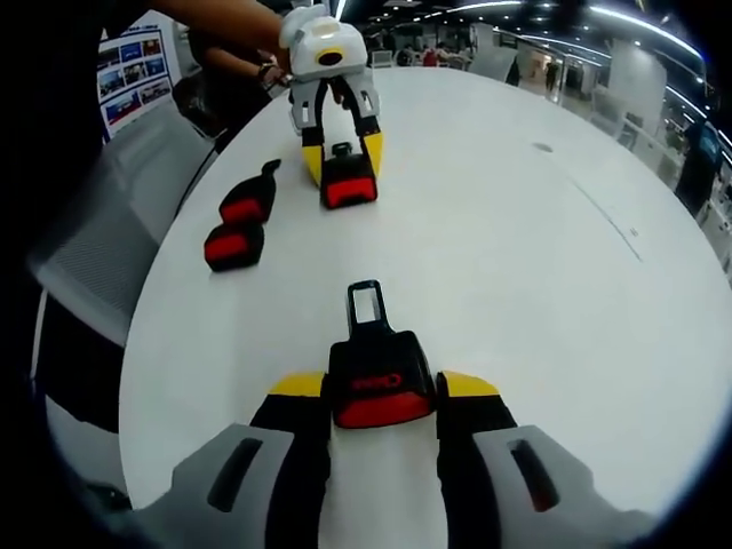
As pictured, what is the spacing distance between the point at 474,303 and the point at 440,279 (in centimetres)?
2.9

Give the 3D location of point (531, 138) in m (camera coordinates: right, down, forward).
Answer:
(0.290, -0.240, 0.325)

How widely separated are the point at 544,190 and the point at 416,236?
0.186 metres

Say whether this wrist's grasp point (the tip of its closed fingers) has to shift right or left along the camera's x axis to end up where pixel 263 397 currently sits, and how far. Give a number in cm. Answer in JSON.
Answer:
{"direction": "left", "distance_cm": 7.3}

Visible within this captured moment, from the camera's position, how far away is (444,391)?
0.302ft

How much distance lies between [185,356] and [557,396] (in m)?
0.271

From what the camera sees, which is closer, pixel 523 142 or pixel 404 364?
pixel 404 364

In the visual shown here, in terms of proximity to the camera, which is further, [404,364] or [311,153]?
[311,153]

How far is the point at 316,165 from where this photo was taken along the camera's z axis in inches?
9.21

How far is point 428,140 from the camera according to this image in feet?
1.032

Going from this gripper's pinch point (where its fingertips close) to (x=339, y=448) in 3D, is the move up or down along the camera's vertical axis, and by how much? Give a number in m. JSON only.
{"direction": "down", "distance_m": 0.037}

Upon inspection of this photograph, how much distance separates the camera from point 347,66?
0.187 metres

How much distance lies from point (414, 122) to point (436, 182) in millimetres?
209

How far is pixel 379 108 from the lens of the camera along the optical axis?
22.4 cm

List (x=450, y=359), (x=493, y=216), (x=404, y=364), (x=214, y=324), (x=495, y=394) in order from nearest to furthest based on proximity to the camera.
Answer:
1. (x=495, y=394)
2. (x=404, y=364)
3. (x=450, y=359)
4. (x=214, y=324)
5. (x=493, y=216)

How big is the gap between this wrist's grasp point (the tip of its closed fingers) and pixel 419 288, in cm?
6.8

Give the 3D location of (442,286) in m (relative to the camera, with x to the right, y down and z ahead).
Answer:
(0.048, 0.012, 0.163)

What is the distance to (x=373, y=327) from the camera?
0.133 meters

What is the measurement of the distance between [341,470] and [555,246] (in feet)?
0.779

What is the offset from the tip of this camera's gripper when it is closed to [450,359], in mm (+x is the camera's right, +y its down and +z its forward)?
(42, -8, 6)

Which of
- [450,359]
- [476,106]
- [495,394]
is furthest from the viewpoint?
[476,106]

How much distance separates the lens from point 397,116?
400 millimetres

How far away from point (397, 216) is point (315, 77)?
0.597ft

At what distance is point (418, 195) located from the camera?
229 millimetres

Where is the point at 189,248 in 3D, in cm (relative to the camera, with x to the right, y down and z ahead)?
(-21.5, -2.4, 22.3)

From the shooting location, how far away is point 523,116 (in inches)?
16.68

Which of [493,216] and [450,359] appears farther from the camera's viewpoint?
[493,216]
